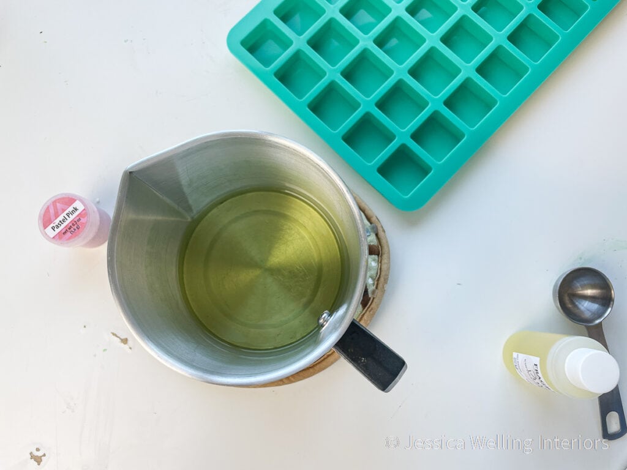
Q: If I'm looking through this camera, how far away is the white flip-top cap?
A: It's 13.5 in away.
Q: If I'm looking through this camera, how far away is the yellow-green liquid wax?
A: It's 16.2 in away.
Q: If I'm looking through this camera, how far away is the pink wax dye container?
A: It's 15.6 in away.
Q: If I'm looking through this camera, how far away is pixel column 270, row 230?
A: It's 16.4 in away.
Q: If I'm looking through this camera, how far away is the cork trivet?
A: It's 15.8 in away.
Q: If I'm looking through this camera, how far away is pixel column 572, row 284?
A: It's 16.3 in away.
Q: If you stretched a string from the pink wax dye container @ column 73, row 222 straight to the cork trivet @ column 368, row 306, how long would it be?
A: Close to 7.7 in.
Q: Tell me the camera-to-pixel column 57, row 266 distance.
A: About 16.8 in.
